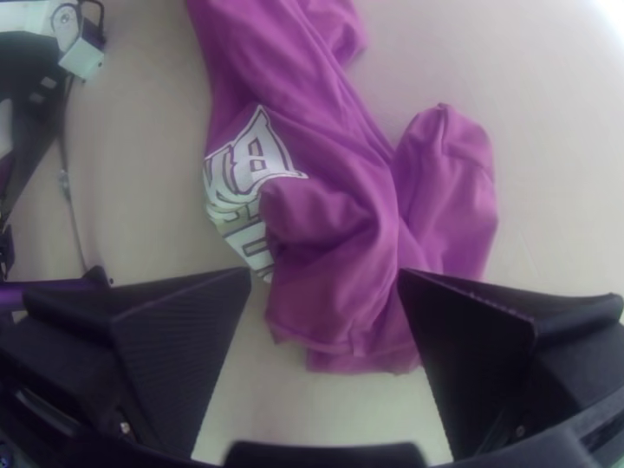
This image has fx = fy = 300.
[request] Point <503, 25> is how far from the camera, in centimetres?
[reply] 19.0
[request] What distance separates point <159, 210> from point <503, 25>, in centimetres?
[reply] 38.6
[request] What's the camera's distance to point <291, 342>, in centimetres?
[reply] 23.2
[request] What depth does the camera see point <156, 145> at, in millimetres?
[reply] 265
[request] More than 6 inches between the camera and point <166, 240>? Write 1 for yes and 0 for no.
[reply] 1
